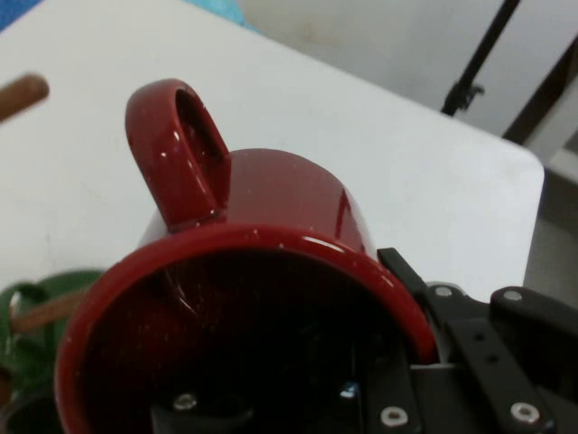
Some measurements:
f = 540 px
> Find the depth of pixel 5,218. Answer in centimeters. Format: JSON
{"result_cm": 43.8}
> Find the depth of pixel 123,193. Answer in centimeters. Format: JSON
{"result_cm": 48.0}
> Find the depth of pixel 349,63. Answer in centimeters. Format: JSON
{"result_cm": 122.0}
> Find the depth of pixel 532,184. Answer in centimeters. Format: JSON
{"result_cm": 56.6}
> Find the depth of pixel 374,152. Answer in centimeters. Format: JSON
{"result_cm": 55.6}
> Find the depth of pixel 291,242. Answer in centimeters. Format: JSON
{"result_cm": 11.8}
